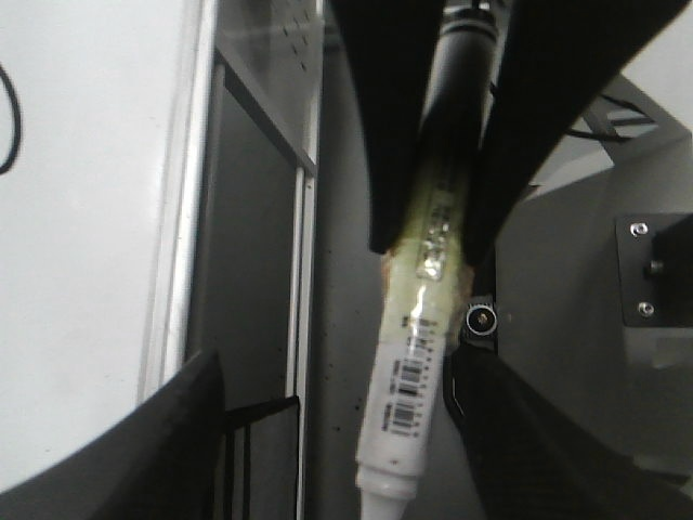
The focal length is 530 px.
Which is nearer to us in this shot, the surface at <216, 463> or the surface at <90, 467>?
The surface at <90, 467>.
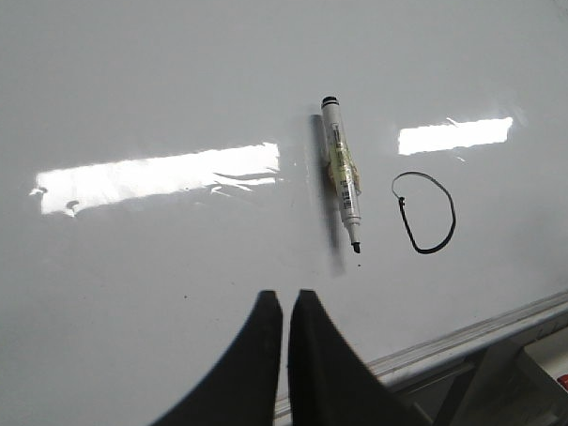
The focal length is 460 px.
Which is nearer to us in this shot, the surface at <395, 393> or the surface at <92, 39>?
The surface at <92, 39>.
